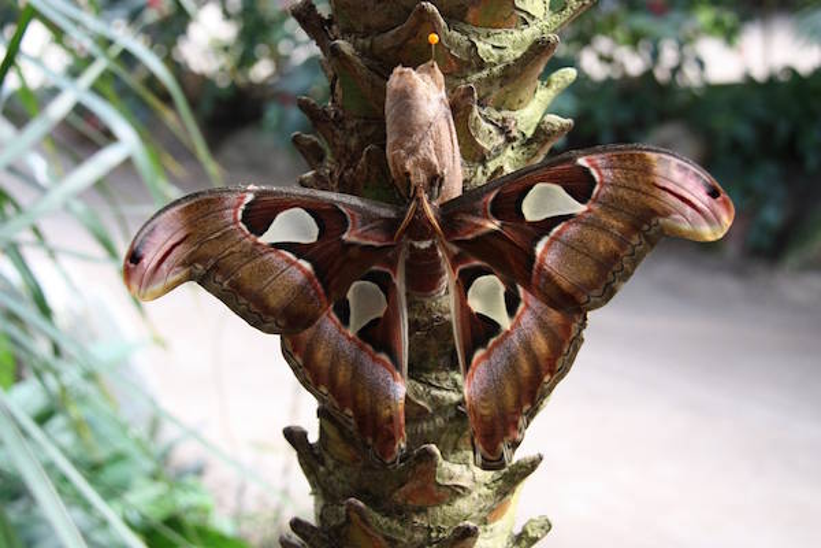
Q: Estimate the distance between the camera and the atlas moth.
(A) 0.420 meters (B) 0.205 meters (C) 0.602 meters (D) 0.293 meters
A: C
Q: Say the depth of the brown chrysalis shell.
(A) 0.343 meters (B) 0.937 meters (C) 0.566 meters
A: C
Q: How far do you reckon the atlas moth at [433, 251] is from the spot at [438, 395]?
(A) 0.041 meters (B) 0.065 meters (C) 0.103 meters (D) 0.163 meters
A: B
